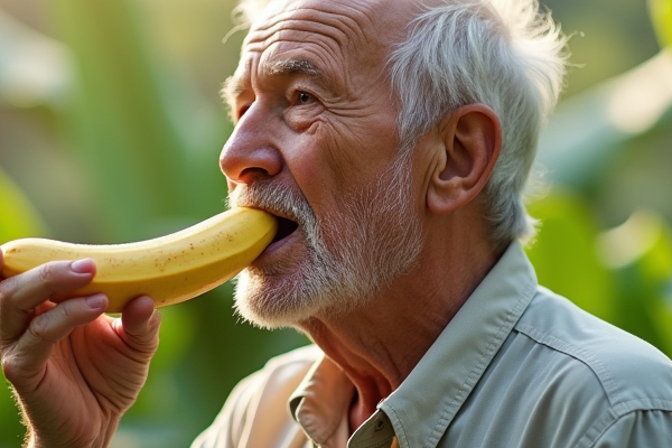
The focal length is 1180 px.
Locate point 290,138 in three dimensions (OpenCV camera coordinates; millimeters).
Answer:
(-70, -131, 1825)

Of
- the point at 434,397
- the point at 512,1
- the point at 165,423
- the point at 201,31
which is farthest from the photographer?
the point at 201,31

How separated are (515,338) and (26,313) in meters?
0.69

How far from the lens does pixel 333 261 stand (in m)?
1.76

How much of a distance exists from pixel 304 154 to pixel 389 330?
302 millimetres

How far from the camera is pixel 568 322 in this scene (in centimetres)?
173

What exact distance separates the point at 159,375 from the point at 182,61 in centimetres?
719

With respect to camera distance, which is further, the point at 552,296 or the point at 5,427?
the point at 5,427

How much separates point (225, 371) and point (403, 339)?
84.7 inches

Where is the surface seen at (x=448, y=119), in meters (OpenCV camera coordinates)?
(0.18, -0.16, 1.84)

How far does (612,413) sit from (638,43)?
9.53 meters

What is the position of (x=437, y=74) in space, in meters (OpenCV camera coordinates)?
(0.16, -0.23, 1.83)

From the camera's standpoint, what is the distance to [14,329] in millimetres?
1579

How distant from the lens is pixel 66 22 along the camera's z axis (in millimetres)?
4057

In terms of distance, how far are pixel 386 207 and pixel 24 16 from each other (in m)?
10.0

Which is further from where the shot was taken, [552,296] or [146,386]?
[146,386]

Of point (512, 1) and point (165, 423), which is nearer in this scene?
point (512, 1)

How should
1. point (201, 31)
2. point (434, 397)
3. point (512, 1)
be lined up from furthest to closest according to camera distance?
1. point (201, 31)
2. point (512, 1)
3. point (434, 397)

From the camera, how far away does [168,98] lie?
414 cm

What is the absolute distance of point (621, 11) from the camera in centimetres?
1049

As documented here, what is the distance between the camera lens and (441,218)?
72.8 inches

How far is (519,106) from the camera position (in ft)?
6.37

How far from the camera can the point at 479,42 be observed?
1889 mm
